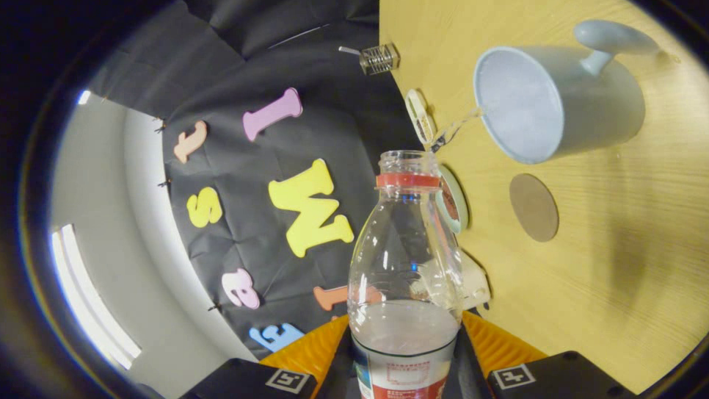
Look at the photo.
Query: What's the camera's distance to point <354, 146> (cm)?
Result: 82.2 centimetres
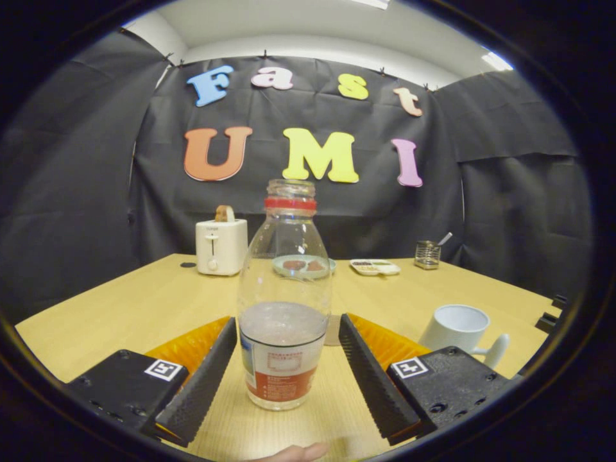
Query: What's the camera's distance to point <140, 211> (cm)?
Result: 70.9 centimetres
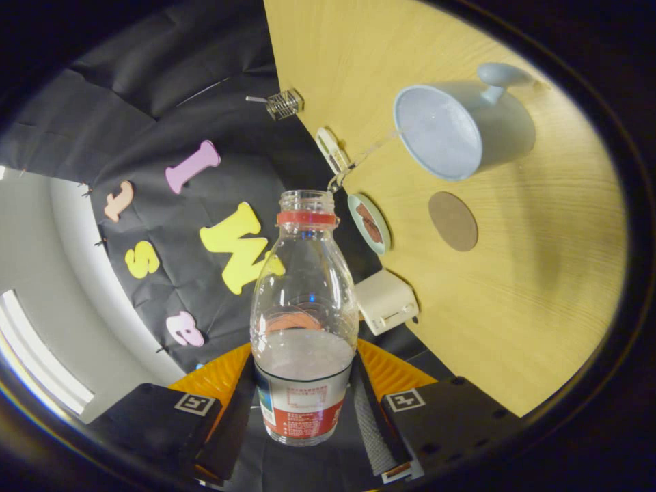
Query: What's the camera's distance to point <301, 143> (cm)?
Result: 76.1 centimetres
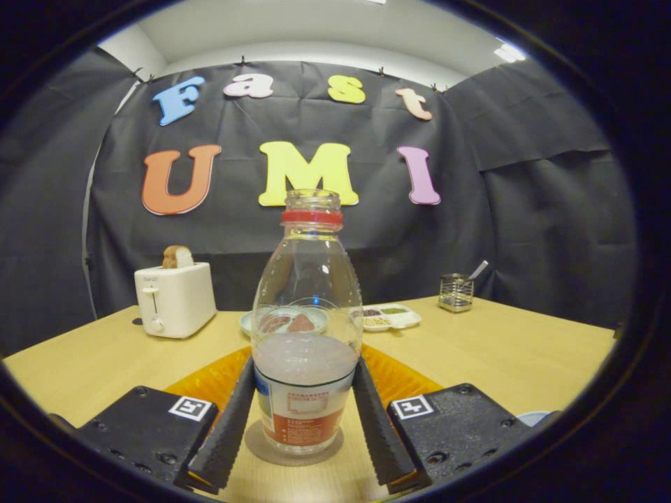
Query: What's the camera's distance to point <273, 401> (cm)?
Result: 9.2 centimetres
